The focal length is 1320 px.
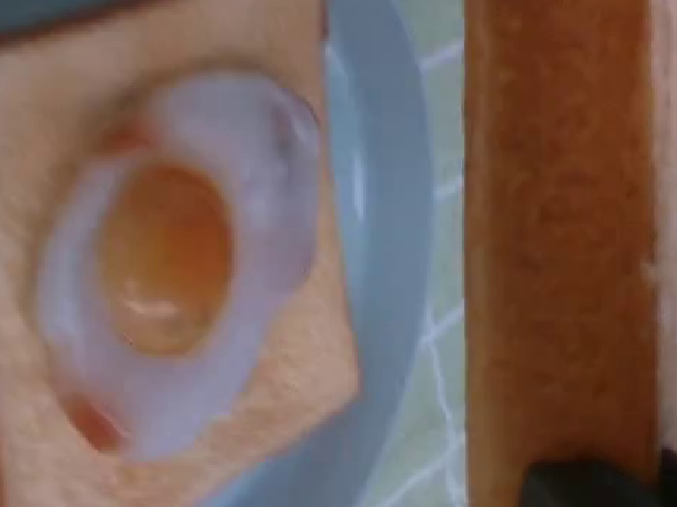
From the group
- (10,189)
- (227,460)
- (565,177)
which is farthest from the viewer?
(227,460)

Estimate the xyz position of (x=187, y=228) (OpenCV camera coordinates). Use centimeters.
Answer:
(-3.1, -0.5, 27.6)

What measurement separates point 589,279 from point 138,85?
0.579 ft

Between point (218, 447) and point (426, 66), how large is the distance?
5.64 inches

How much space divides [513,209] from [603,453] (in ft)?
0.068

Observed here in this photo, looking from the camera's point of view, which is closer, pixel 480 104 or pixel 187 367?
pixel 480 104

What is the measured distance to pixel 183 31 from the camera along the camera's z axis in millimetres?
281

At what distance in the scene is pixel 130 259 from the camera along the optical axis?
26.5 cm

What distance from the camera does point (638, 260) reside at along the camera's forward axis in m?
0.110

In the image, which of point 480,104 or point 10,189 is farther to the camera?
point 10,189

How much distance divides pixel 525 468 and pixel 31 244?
15.7cm

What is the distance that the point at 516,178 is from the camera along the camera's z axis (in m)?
0.109

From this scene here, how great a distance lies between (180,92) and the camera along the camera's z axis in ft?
0.909

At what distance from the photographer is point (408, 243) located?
389 millimetres

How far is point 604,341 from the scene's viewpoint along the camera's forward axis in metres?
0.110

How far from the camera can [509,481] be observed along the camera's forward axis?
114 millimetres

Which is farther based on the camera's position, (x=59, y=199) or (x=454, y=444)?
(x=454, y=444)

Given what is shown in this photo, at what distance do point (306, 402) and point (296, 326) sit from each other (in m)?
0.022

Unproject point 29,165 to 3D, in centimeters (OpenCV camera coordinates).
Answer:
(-5.8, -1.7, 24.7)

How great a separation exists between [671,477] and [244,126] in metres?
0.187

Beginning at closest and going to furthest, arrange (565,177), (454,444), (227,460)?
(565,177)
(227,460)
(454,444)

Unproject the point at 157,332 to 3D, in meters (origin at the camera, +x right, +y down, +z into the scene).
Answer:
(-0.037, 0.017, 0.272)

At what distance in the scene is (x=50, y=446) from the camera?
0.846ft
